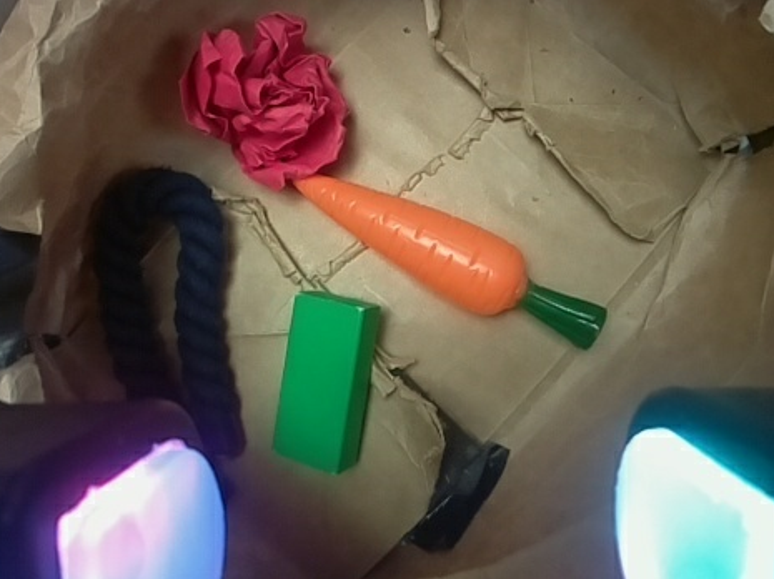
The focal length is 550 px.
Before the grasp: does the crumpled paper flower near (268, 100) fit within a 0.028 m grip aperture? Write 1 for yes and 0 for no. 0
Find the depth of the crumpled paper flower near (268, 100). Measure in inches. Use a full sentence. Along the camera's viewing axis, the crumpled paper flower near (268, 100) is 7.4 in out.
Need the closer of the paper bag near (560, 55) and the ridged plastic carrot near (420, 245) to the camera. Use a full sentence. Comparing the paper bag near (560, 55) and the ridged plastic carrot near (420, 245), the smaller distance from the camera belongs to the ridged plastic carrot.
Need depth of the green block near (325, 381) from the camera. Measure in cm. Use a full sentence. The distance between the lens and the green block near (325, 381) is 19.6 cm.
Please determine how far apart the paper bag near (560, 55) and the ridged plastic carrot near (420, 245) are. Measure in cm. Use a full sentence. From the paper bag near (560, 55) to the ridged plastic carrot near (420, 245) it is 10.7 cm.
